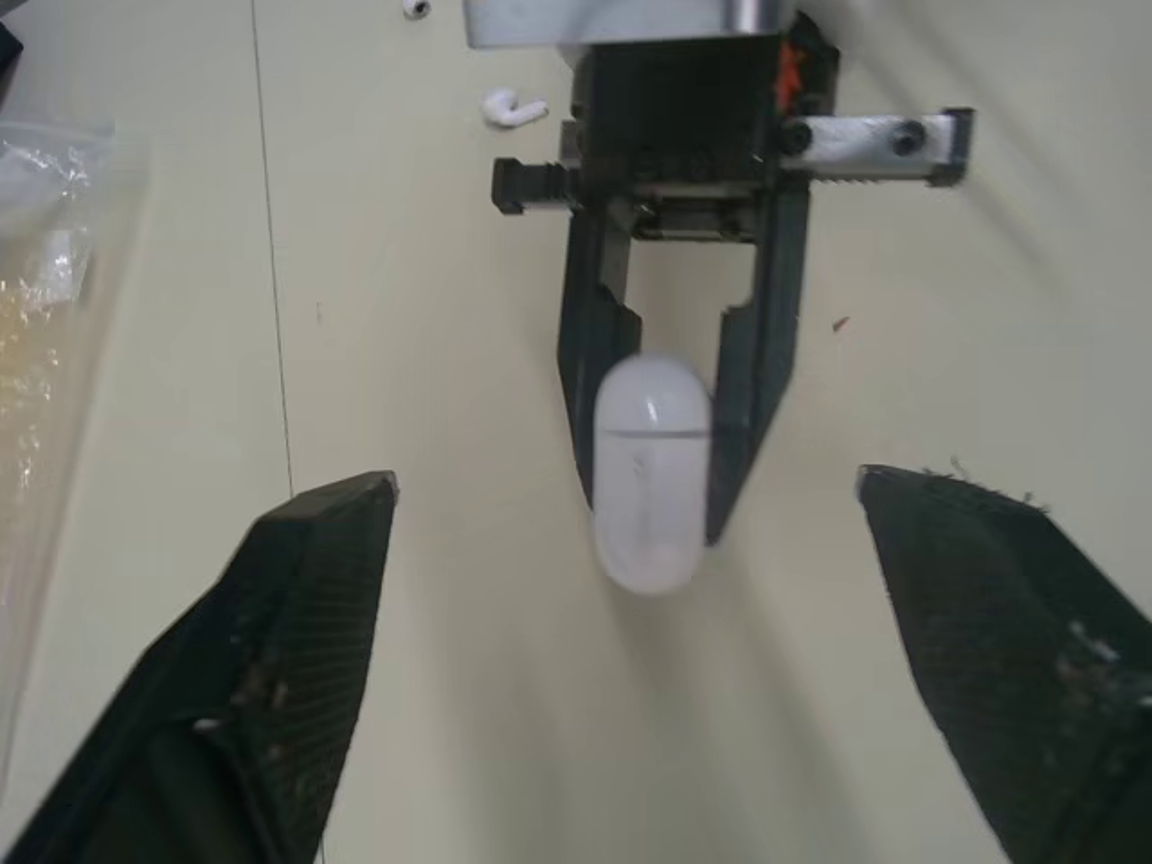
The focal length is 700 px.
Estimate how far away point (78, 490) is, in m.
0.341
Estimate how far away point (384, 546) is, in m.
0.094
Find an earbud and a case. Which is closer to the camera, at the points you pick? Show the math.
Earbud: at (513, 108), depth ~ 32.8 cm
Case: at (645, 472), depth ~ 12.8 cm
Depths: 12.8 < 32.8
Closer to the camera: case
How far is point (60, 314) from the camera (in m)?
0.399
